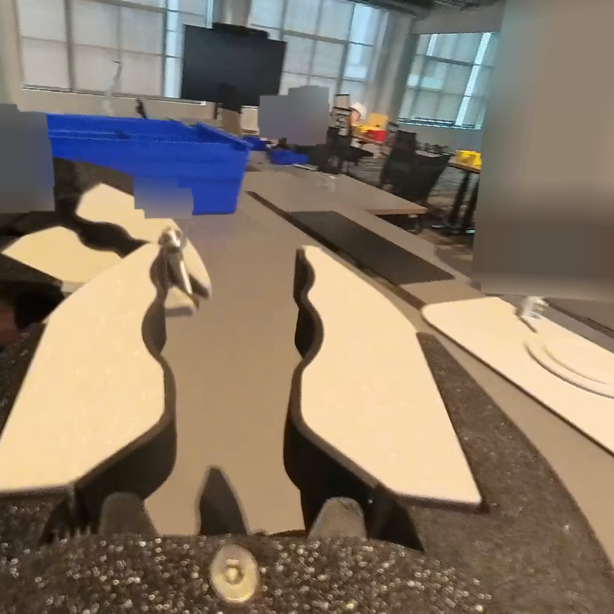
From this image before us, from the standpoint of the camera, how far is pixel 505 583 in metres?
0.059

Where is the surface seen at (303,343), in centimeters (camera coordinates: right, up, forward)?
(-0.2, -0.8, 10.5)

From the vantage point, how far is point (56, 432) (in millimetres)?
63

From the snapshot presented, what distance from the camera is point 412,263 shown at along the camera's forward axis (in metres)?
0.568

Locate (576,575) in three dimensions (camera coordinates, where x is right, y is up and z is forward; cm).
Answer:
(3.1, -3.2, 6.2)

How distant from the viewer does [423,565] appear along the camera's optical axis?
55 millimetres

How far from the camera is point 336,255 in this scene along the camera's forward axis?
55.5cm

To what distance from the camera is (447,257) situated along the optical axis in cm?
61.3

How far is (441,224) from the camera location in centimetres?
519.0

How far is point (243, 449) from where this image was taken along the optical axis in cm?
24.4

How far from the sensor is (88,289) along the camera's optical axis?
0.093m

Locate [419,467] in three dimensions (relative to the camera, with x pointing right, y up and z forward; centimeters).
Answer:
(1.6, -2.3, 7.0)
